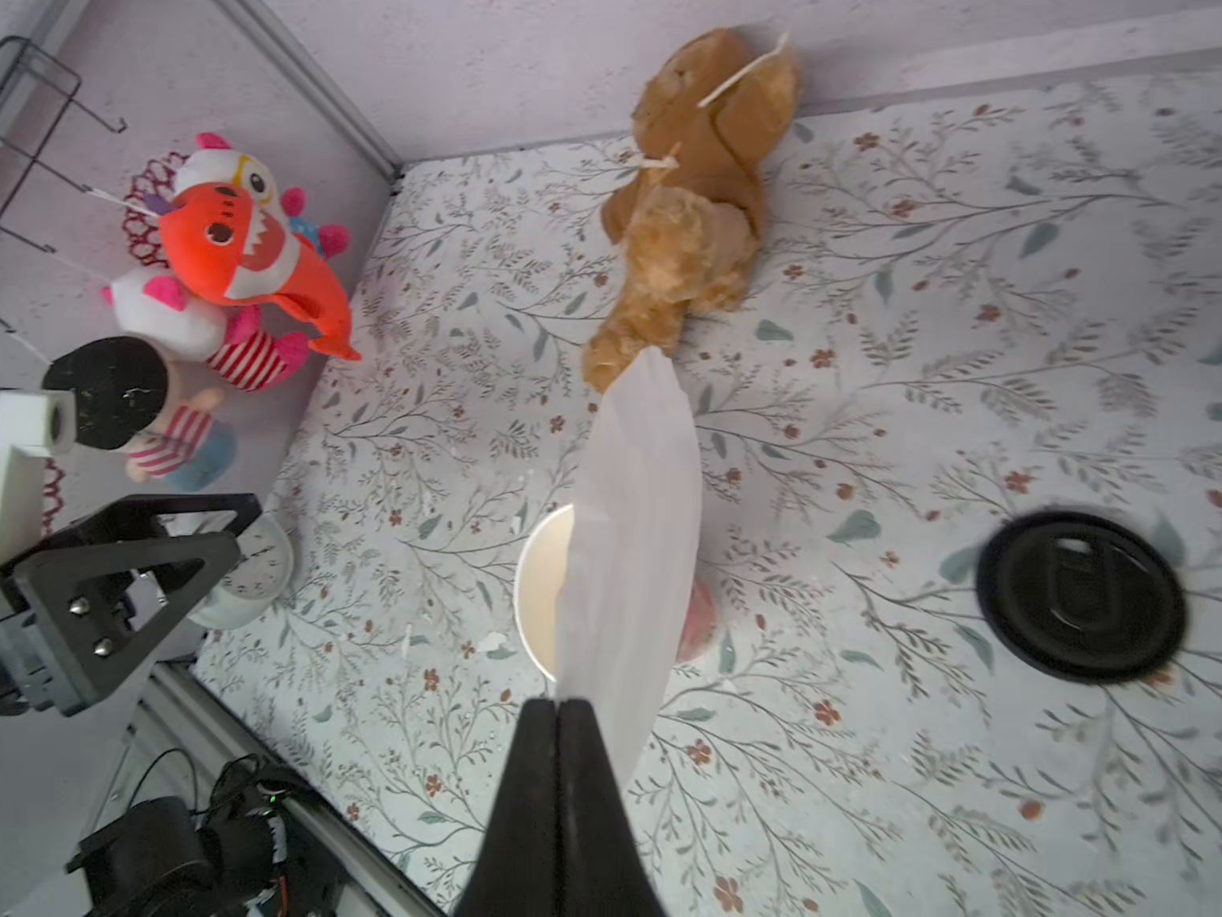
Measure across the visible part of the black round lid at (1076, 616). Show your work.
True size ≈ 9.0 cm
Endpoints: (1061, 678), (1101, 517)
Size in the image = √((1101 − 1061)² + (678 − 517)²) = 166 px
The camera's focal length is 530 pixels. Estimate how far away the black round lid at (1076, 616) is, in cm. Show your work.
Depth = focal length × true size ÷ size in the image = 530 × 9.0 ÷ 166 = 28.7 cm
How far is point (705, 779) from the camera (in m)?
0.370
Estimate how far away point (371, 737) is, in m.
0.510
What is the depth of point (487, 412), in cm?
57.6
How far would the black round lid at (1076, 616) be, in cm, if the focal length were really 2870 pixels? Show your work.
Depth = focal length × true size ÷ size in the image = 2870 × 9.0 ÷ 166 = 155.6 cm
